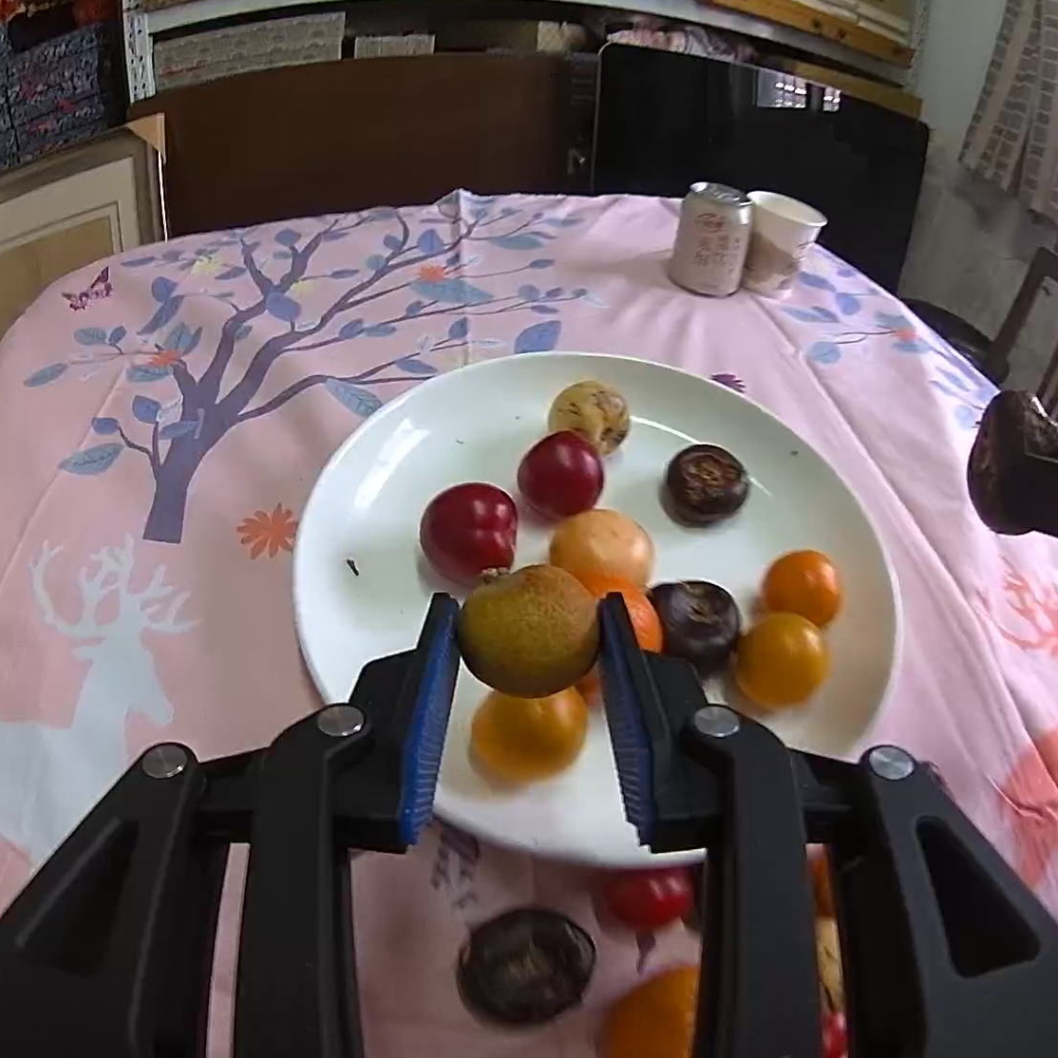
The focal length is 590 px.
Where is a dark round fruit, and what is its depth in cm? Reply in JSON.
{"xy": [705, 487], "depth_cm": 26.7}
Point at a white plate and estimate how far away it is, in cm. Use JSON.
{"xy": [462, 427], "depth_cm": 29.7}
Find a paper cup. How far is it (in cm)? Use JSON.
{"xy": [789, 225], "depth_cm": 43.7}
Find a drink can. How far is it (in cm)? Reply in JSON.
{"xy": [715, 213], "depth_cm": 43.5}
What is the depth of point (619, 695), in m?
0.09
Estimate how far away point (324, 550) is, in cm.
22.5
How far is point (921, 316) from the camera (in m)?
1.22
